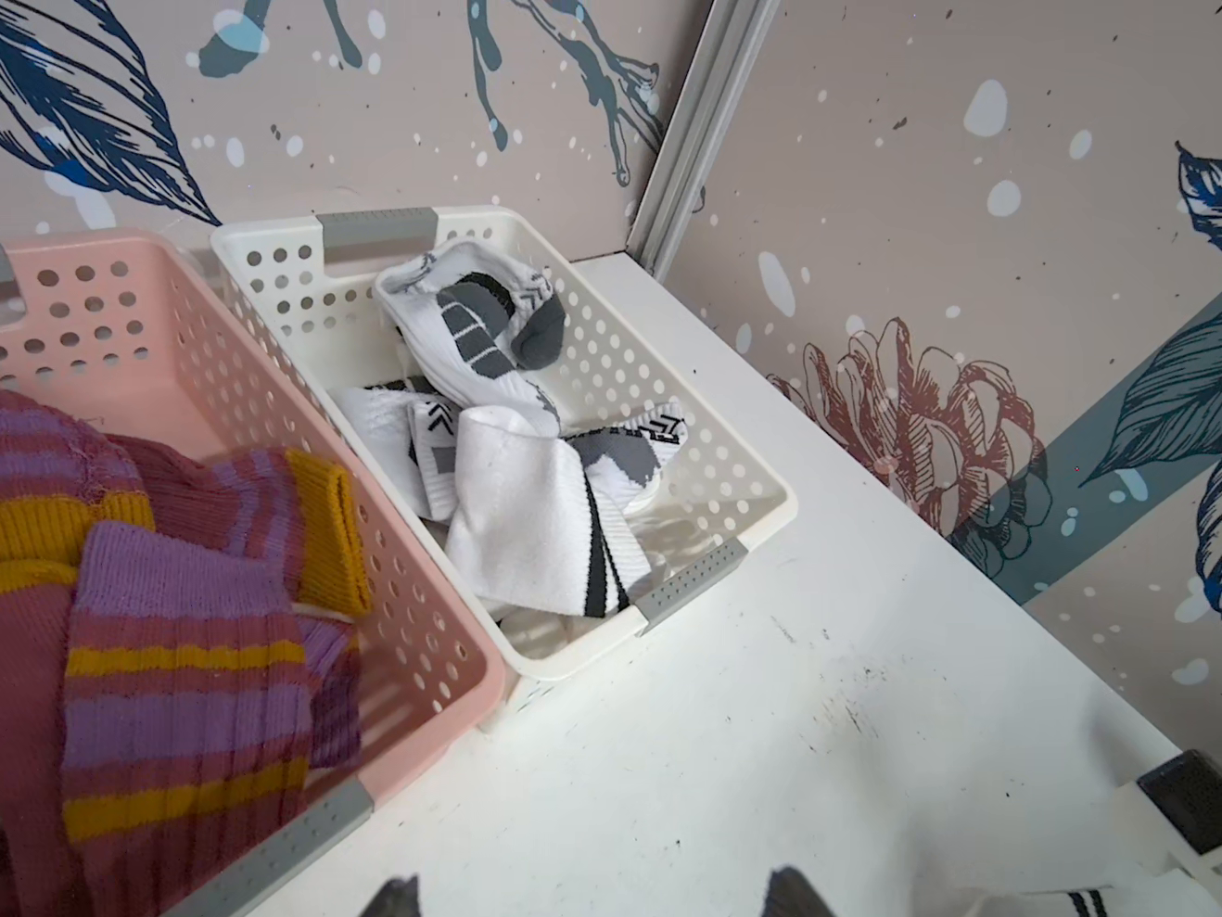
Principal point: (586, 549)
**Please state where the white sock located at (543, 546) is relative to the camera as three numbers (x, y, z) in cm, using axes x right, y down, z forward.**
[-1.8, 0.1, 27.3]

